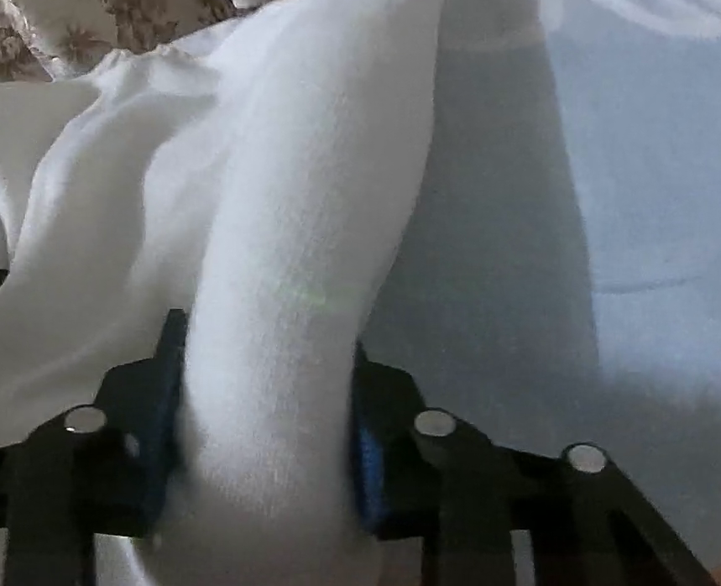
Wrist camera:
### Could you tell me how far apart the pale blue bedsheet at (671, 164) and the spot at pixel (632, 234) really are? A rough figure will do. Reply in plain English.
The distance of the pale blue bedsheet at (671, 164) from the spot at pixel (632, 234) is about 3 cm.

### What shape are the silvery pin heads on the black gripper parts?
Round, slightly oval

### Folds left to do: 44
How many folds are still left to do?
44 folds

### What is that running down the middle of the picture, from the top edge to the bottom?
It is a bunched-up fold of white fabric.

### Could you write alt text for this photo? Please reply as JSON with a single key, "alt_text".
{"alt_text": "Black gripper jaws on either side of a fold of white cloth, with a pale blue surface to the right"}

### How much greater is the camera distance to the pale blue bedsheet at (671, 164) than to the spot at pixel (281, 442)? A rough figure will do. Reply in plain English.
The additional distance from the camera to the pale blue bedsheet at (671, 164), beyond the spot at pixel (281, 442), is 5 cm.

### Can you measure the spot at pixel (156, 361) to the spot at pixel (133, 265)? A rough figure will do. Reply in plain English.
The spot at pixel (156, 361) and the spot at pixel (133, 265) are 6 cm apart.

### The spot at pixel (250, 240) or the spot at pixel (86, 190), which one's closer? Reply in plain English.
The nearer to the camera, of the spot at pixel (86, 190) and the spot at pixel (250, 240), is the spot at pixel (250, 240).

